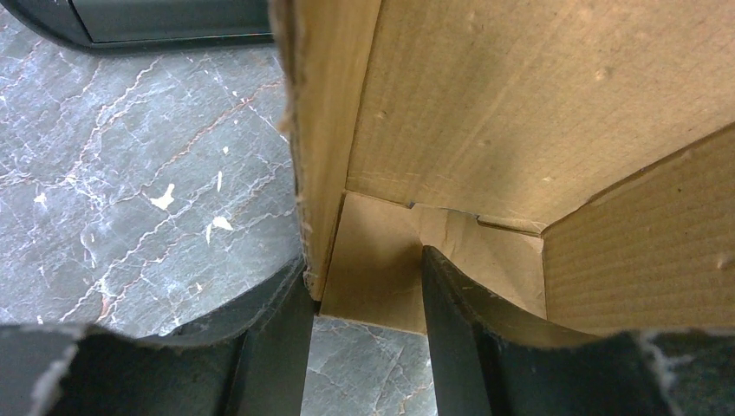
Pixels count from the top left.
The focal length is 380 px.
Prompt: Find: distance between gripper tips and the box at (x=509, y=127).
Response: 7 centimetres

